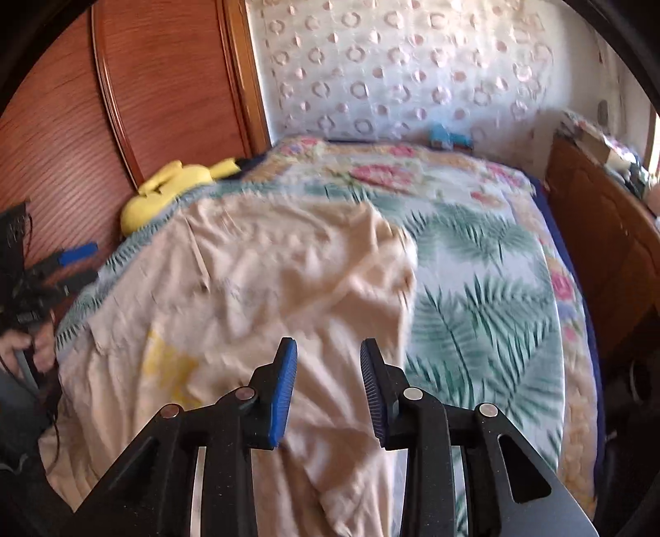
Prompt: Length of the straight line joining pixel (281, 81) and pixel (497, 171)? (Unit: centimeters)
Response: 180.1 centimeters

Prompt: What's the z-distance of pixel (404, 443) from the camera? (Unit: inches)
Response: 2.5 inches

